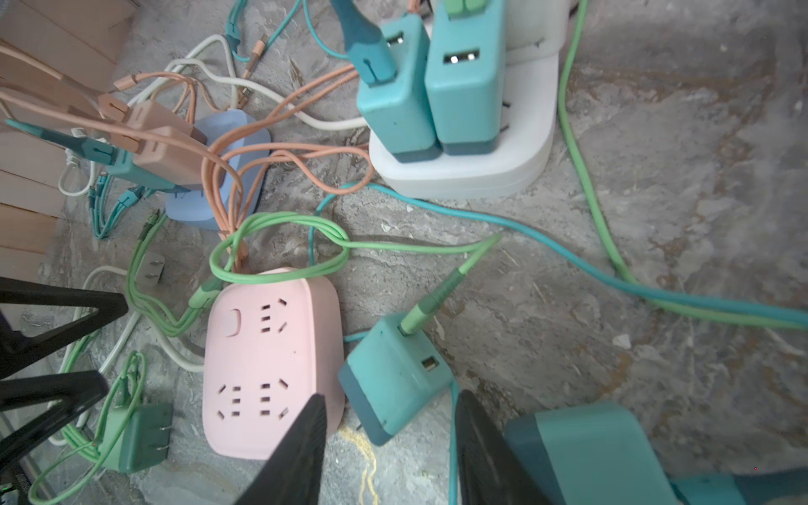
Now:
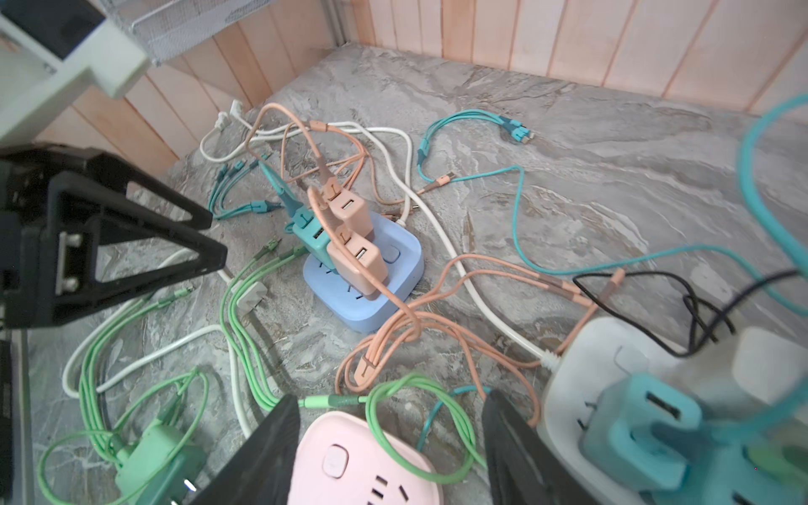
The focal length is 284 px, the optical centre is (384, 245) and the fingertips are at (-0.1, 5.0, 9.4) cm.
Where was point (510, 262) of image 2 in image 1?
[337, 72]
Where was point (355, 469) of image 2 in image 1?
[246, 316]
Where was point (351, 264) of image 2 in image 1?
[153, 158]
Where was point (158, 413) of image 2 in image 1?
[115, 402]
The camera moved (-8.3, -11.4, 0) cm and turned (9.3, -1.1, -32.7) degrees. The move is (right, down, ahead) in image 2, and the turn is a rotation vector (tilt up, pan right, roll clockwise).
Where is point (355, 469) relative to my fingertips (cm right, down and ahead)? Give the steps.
Match in image 1: (246, 316)
Lens distortion: small
Without the rotation = (246, 316) rotated by (-9.3, 1.1, 32.7) degrees = (219, 275)
Shift in y = 275 - 469 = -194 px
Pixels from centre = 275 - 245 = 30 px
Depth = (focal length × move down - pixels from centre × move ahead) / shift = (284 × (-11.4) - 30 × 0) / (-194) = (-3237.6 - 0) / (-194) = -3237.6 / (-194) = 16.7 cm
Right of the camera ≈ -1.7 cm
Down from the camera ≈ 12.4 cm
From the fingertips = (right, down, depth) - fingertips = (-1.7, 12.4, 16.7) - (-0.1, 5.0, 9.4) = (-1.6, 7.4, 7.3) cm
Between the fingers? no
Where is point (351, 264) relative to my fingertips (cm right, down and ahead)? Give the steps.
Match in image 1: (153, 158)
Lens distortion: small
Without the rotation = (153, 158) rotated by (-9.3, 1.1, 32.7) degrees = (241, 106)
Shift in y = 106 - 264 = -158 px
Pixels from centre = 106 - 245 = -139 px
Depth = (focal length × move down - pixels from centre × move ahead) / shift = (284 × (-11.4) - (-139) × 0) / (-158) = (-3237.6 - 0) / (-158) = -3237.6 / (-158) = 20.5 cm
Right of the camera = (x - centre x) × depth / focal length = (351 - 384) × 20.5 / 284 = -2.4 cm
Down from the camera = (y - centre y) × depth / focal length = (264 - 245) × 20.5 / 284 = 1.4 cm
From the fingertips = (right, down, depth) - fingertips = (-2.4, 1.4, 20.5) - (-0.1, 5.0, 9.4) = (-2.3, -3.6, 11.1) cm
Between the fingers? no
